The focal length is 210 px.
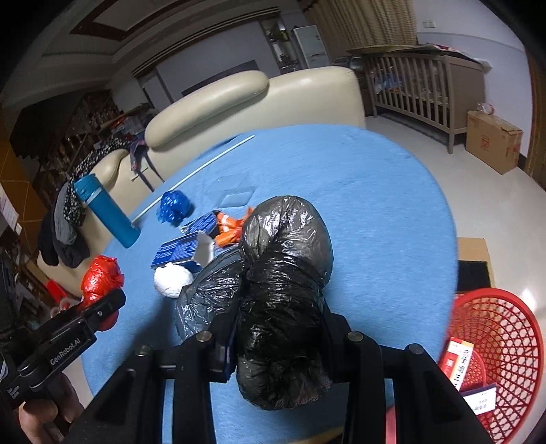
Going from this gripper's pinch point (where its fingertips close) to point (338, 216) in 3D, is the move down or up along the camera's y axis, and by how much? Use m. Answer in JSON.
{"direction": "up", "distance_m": 0.068}

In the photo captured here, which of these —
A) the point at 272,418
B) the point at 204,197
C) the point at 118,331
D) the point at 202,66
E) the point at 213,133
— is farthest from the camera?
the point at 202,66

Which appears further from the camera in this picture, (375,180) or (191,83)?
(191,83)

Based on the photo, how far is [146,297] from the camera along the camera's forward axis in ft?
0.983

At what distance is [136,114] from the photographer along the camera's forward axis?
2.655m

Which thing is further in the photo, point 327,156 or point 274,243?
point 327,156

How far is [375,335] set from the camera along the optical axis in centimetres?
16.1

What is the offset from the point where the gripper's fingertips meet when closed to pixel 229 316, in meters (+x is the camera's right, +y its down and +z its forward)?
(-0.022, -0.001, -0.039)

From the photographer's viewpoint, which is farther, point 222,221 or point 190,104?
point 190,104

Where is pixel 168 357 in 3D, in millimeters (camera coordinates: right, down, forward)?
(-43, 47, 67)

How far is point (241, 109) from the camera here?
2.193 ft

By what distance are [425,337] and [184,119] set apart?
0.857 meters

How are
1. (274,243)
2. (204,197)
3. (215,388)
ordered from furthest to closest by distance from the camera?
(204,197), (215,388), (274,243)

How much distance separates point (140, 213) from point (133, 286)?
1.123 ft

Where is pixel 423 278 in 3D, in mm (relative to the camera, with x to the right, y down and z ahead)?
(153, 40, 176)

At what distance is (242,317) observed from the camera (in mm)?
90

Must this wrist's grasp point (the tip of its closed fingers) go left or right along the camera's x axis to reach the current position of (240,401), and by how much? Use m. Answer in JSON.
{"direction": "left", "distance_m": 0.035}

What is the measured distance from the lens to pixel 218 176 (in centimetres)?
53.2

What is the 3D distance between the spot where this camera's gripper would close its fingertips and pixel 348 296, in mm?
101

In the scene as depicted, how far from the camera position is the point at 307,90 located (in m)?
0.635

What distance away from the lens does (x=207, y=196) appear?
1.520 feet

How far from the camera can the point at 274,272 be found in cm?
10.1

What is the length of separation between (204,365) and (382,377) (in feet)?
0.200

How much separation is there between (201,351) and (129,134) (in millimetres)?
3646

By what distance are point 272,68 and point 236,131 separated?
14.192 ft

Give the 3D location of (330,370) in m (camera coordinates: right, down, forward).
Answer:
(0.020, 0.048, 0.065)

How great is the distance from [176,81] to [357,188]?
506.0 cm
